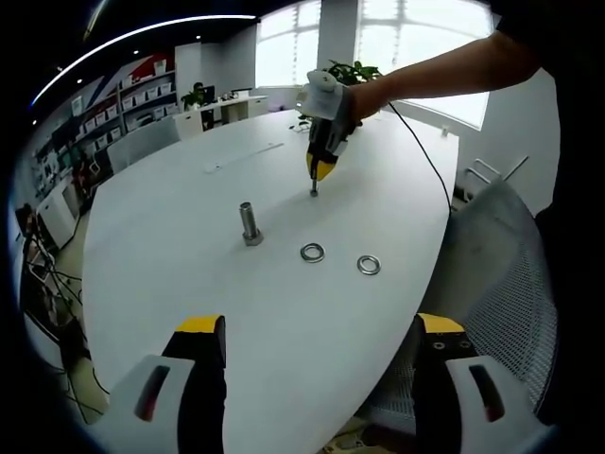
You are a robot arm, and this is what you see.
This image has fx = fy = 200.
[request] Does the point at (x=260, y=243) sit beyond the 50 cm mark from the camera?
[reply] No
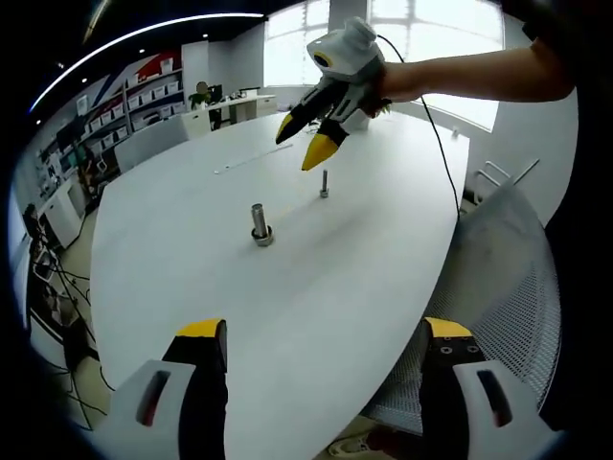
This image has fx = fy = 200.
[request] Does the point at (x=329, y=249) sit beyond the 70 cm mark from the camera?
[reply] No
